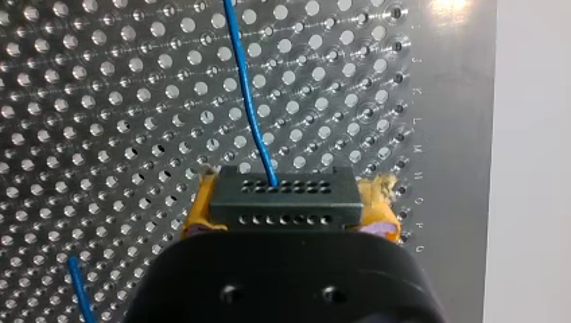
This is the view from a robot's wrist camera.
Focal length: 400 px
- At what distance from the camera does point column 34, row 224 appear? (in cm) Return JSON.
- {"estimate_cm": 31.8}
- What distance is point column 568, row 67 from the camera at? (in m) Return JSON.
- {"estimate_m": 0.268}
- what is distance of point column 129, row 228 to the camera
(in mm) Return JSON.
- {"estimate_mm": 319}
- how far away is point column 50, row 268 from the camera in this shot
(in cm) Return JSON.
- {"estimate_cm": 33.2}
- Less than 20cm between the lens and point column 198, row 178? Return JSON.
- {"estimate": false}
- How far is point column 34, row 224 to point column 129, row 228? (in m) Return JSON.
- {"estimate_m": 0.075}
